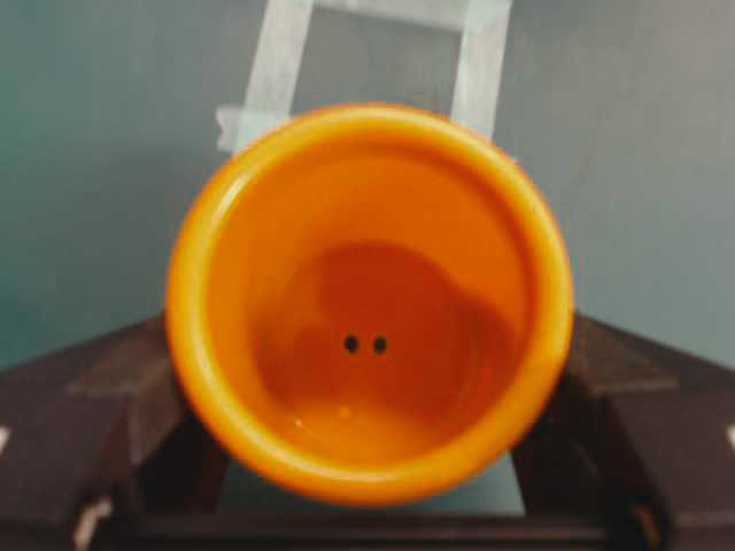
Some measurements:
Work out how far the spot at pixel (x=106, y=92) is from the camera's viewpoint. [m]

~0.189m.

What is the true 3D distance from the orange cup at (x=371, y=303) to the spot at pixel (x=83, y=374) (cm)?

~7.2cm.

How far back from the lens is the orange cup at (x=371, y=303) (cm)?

~15.4cm.

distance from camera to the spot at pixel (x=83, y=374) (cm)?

~9.3cm.

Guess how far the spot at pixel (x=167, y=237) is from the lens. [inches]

~7.1in.

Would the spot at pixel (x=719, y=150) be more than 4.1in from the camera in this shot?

Yes.

